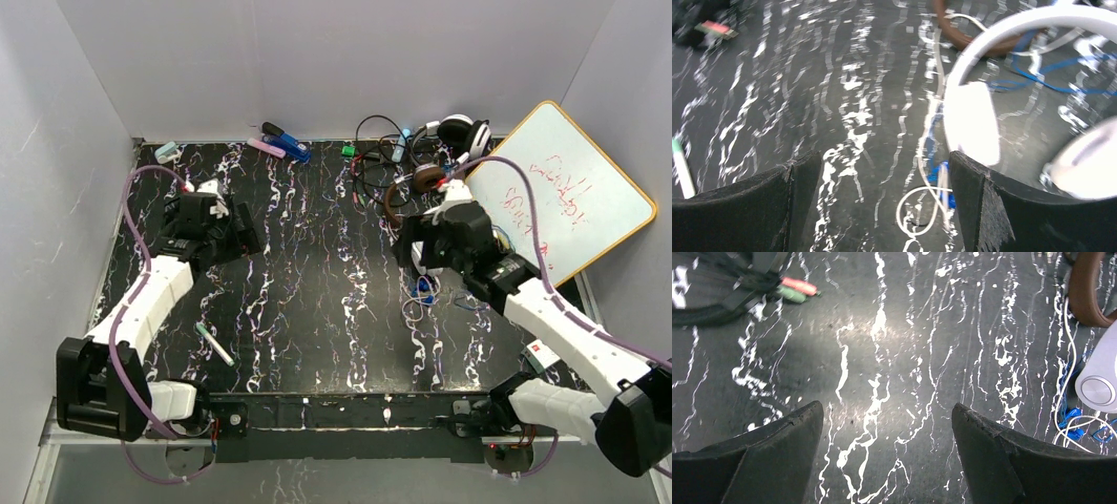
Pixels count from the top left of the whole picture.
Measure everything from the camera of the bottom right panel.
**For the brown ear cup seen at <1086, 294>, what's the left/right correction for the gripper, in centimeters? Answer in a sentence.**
The left/right gap between the gripper fingers and the brown ear cup seen at <1086, 294> measures 28.4 cm to the right.

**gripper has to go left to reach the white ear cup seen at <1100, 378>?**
no

